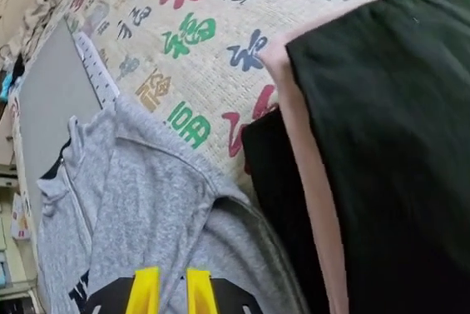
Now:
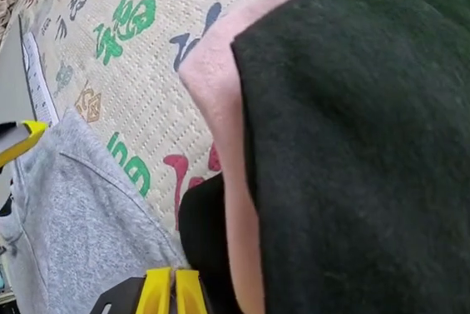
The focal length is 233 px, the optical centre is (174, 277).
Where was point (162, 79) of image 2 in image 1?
[221, 70]
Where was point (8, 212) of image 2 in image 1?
[53, 176]
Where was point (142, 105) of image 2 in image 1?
[206, 84]
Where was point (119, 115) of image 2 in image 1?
[186, 90]
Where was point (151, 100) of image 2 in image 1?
[214, 81]
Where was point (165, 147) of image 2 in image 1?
[223, 108]
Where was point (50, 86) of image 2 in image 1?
[112, 72]
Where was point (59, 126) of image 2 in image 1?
[126, 99]
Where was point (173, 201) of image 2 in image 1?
[228, 139]
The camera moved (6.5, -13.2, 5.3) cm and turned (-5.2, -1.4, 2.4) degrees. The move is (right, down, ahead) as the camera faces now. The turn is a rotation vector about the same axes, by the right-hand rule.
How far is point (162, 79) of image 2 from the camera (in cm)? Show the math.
Match in image 1: (221, 70)
Lens distortion: too large to triangulate
Depth by eye ≈ 15.1 cm
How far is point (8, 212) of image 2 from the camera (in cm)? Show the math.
Match in image 1: (53, 176)
Lens distortion: too large to triangulate
Depth by eye ≈ 41.9 cm
